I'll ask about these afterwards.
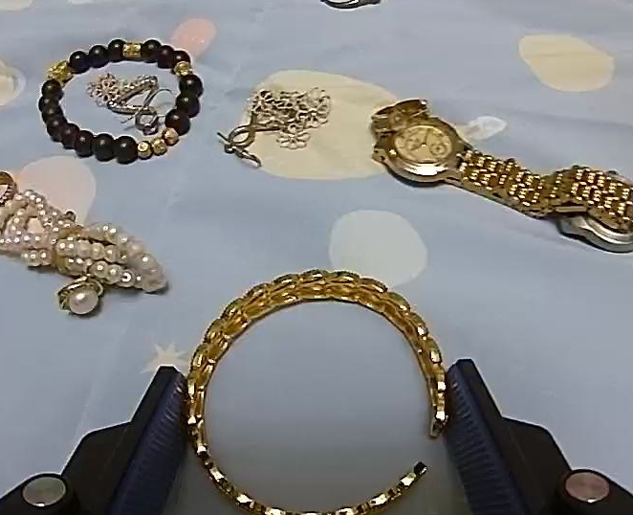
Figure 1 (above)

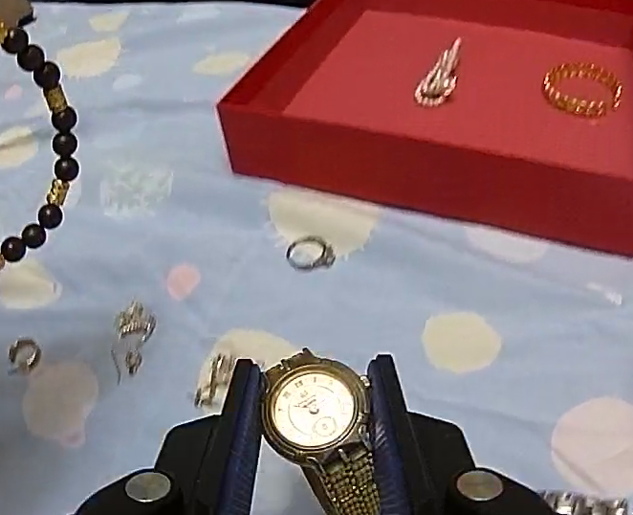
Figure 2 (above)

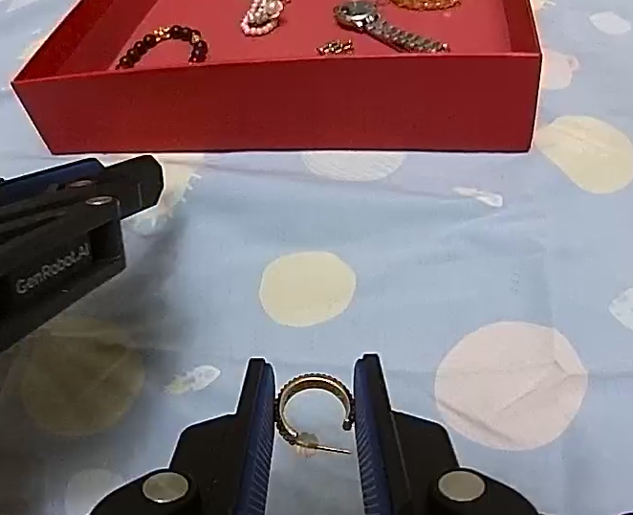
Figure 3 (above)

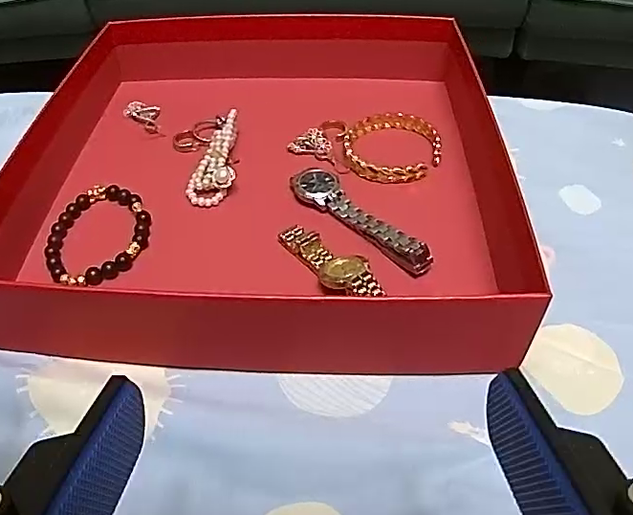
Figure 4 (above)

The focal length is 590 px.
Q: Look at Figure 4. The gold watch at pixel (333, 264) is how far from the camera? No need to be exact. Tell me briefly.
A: 260mm or so.
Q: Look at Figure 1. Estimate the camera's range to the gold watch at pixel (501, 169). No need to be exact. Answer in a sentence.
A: It's 156mm away.
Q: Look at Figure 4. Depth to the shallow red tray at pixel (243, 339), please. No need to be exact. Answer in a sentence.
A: The depth is 215mm.
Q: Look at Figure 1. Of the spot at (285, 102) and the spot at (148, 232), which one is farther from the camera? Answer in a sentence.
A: That would be the spot at (285, 102).
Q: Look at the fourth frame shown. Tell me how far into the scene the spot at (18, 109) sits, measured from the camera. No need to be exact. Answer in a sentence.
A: It's about 378mm away.
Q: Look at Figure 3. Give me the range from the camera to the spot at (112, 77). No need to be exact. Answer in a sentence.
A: It's roughly 233mm from the lens.
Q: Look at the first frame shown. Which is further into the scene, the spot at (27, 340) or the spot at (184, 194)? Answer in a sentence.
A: The spot at (184, 194) is farther.
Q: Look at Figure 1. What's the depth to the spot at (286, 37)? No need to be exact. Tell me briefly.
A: About 200mm.
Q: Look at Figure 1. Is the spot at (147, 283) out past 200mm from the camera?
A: No
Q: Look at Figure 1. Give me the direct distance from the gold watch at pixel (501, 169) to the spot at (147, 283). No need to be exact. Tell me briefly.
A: Just about 99mm.
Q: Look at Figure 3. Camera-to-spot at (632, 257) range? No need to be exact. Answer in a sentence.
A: Its depth is about 192mm.
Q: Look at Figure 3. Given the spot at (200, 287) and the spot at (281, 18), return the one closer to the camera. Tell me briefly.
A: Going with the spot at (200, 287).
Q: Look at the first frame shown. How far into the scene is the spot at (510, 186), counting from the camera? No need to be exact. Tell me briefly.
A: Looks like 153mm.
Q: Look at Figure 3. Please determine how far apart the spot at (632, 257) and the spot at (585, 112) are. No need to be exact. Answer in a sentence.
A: I get 82mm.
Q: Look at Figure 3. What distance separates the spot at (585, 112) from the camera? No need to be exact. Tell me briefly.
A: About 241mm.
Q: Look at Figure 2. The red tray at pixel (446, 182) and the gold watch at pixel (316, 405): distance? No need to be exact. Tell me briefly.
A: Straight line: 184mm.
